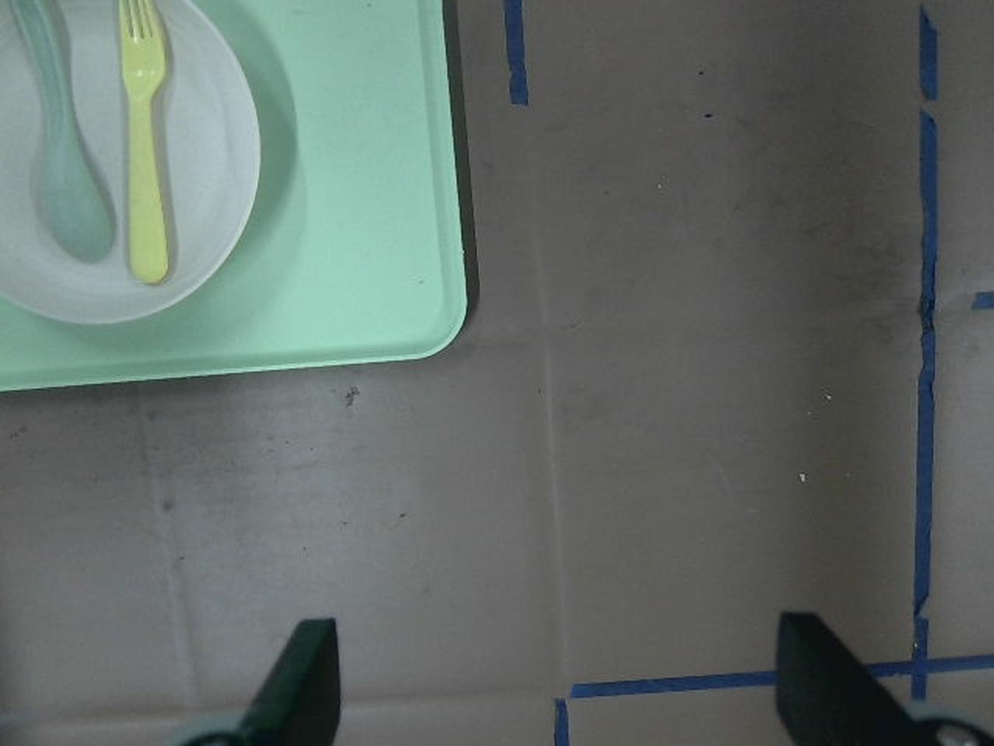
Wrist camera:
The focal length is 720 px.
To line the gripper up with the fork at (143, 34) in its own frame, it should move 21.4 cm left and 22.2 cm up.
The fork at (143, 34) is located 40.5 cm from the end effector's fingertips.
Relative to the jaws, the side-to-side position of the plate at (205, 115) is 18.4 cm left.
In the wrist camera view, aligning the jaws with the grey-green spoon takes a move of 26.2 cm left and 12.6 cm up.
